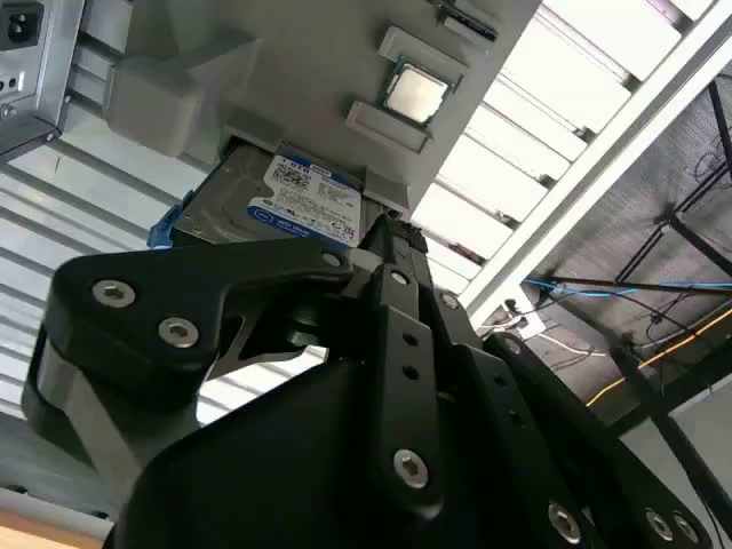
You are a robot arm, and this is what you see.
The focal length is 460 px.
Q: between point (x=637, y=190) and the chip @ (x=414, y=94) which is further from camera
A: Point (x=637, y=190).
Q: between point (x=579, y=73) and point (x=347, y=296) which is further from camera
A: Point (x=579, y=73).
Q: between point (x=378, y=328) and point (x=491, y=208) which is further from camera
A: Point (x=491, y=208).
Q: Please report the distance between the lens and point (x=598, y=188).
A: Approximately 33.1 cm.
Q: Point (x=134, y=193) — depth?
A: Approximately 34.5 cm.
